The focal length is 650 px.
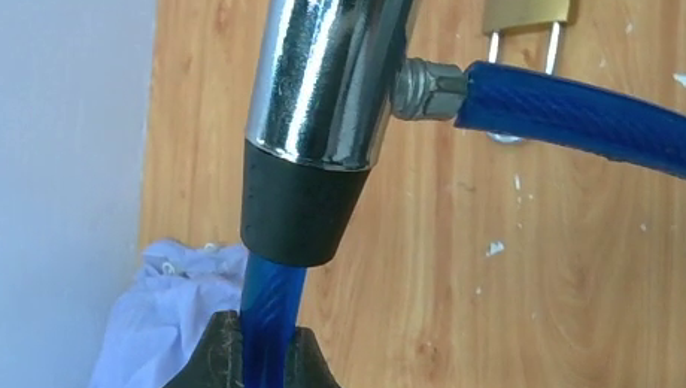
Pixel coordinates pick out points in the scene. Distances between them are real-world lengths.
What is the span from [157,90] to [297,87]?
705 mm

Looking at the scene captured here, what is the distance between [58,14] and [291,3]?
2.327ft

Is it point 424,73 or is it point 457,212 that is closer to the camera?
point 424,73

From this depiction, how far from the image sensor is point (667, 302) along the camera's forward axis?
1.106ft

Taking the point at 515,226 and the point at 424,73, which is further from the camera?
the point at 515,226

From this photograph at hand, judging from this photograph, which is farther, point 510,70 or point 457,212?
point 457,212

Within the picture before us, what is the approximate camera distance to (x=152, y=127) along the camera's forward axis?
2.502 feet

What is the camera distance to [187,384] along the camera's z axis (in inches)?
3.87

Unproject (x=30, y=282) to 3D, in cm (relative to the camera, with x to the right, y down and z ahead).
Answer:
(-33.7, 9.4, 65.5)

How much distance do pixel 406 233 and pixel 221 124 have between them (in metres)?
0.276

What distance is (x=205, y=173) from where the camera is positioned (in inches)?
26.19

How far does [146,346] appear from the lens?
57.8 centimetres

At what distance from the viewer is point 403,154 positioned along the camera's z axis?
0.477 m

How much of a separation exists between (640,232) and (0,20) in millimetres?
639

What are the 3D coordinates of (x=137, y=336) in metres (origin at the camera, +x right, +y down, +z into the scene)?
(-0.200, 0.138, 0.600)

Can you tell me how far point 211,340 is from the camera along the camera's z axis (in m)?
0.123

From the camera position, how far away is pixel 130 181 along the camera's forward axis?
2.476 ft

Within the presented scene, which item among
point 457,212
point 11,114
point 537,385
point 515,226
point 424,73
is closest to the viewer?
point 424,73

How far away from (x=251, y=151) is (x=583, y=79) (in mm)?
320

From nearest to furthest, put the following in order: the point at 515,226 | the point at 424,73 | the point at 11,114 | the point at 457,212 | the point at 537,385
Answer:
1. the point at 424,73
2. the point at 537,385
3. the point at 515,226
4. the point at 457,212
5. the point at 11,114

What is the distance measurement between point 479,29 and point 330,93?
1.200 ft

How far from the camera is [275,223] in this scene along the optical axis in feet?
0.379

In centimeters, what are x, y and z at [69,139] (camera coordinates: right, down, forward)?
(-31.0, -6.2, 70.6)
